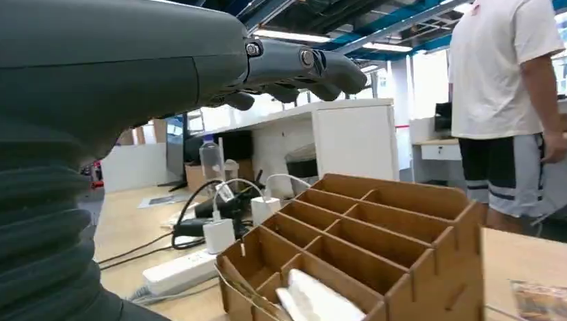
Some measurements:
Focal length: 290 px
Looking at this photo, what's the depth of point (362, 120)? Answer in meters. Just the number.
0.568

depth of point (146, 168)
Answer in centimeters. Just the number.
151.1

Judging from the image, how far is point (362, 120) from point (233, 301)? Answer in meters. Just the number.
0.406

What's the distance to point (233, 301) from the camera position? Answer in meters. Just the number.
0.296

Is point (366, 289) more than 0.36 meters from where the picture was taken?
no

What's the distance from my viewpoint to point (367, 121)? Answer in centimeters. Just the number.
57.3

